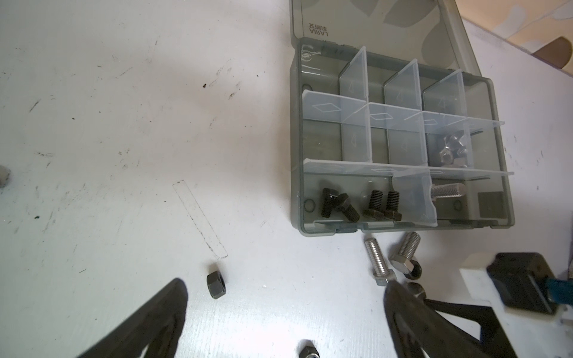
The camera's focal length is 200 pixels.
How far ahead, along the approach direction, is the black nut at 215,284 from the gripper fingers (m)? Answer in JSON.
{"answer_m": 0.064}
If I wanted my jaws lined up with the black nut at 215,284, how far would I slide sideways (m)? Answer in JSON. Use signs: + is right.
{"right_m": -0.066}
